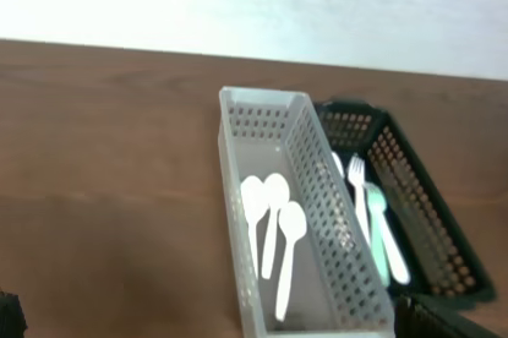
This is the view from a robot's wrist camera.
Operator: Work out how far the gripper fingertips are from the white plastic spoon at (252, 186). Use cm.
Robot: The straight-line distance between the gripper tips and the white plastic spoon at (252, 186) is 43.4 cm.
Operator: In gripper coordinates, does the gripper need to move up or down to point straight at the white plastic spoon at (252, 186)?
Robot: In the tool frame, the vertical direction toward the white plastic spoon at (252, 186) is down.
